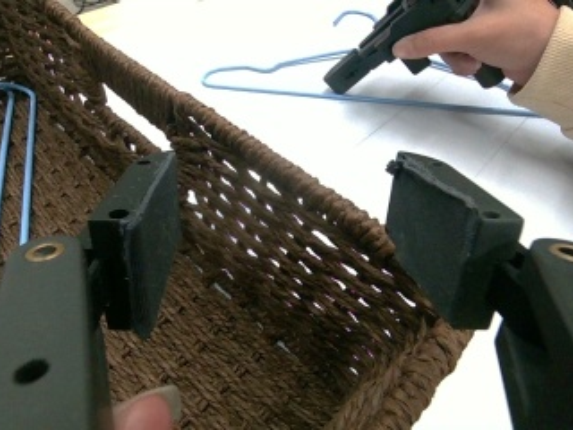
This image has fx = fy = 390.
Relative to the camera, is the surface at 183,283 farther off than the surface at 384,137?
no
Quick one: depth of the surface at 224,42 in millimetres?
Somewhere near 431 mm.
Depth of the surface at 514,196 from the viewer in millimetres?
Approximately 331 mm.
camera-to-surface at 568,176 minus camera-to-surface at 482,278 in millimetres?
by 271 mm
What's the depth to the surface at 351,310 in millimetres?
The surface at 351,310 sits about 162 mm away.
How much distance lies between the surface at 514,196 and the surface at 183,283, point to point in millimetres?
Straight line: 274 mm.
